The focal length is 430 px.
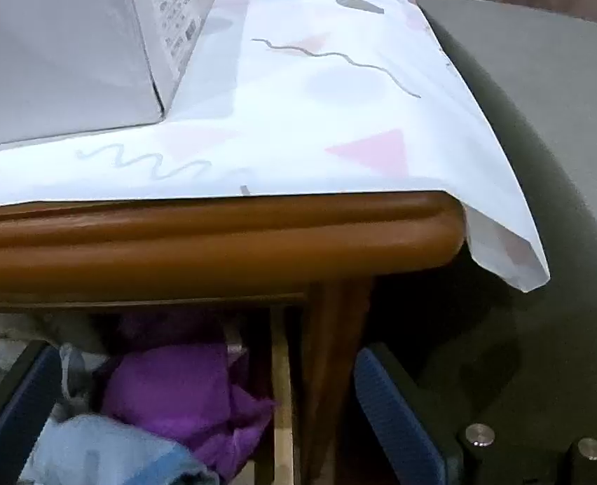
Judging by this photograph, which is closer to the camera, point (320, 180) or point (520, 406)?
point (320, 180)

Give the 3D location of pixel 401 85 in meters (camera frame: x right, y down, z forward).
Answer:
(0.044, -0.062, 0.163)

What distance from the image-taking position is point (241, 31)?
21.1cm

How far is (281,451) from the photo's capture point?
0.215m

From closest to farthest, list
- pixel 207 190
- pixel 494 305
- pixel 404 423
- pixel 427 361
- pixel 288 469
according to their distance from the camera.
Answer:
pixel 404 423, pixel 207 190, pixel 288 469, pixel 494 305, pixel 427 361

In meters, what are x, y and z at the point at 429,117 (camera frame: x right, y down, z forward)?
(0.051, -0.045, 0.152)

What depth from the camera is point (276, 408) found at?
0.767ft

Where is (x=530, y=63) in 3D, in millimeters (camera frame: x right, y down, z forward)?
(175, -123, 261)

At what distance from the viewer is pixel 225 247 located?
0.402 ft

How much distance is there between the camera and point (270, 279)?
0.422 feet

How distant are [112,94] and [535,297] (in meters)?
0.222

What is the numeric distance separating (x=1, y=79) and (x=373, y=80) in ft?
0.469

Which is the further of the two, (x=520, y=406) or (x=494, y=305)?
(x=494, y=305)

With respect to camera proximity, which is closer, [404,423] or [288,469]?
[404,423]

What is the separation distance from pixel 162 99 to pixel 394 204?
3.47 inches

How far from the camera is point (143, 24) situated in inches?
4.80

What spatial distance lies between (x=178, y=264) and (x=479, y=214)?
0.095 m

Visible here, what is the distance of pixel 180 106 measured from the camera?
0.155 m

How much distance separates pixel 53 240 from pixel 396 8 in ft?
0.835

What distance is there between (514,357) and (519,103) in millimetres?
145

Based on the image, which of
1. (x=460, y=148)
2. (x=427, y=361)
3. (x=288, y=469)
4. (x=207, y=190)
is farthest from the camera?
(x=427, y=361)

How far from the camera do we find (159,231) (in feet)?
0.394

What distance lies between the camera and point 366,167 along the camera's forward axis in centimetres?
12.4
